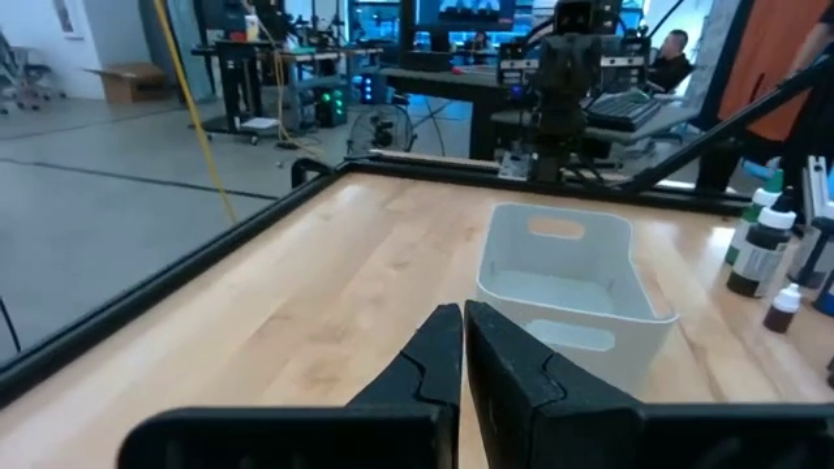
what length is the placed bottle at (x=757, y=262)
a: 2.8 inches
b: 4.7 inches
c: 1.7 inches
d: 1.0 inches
b
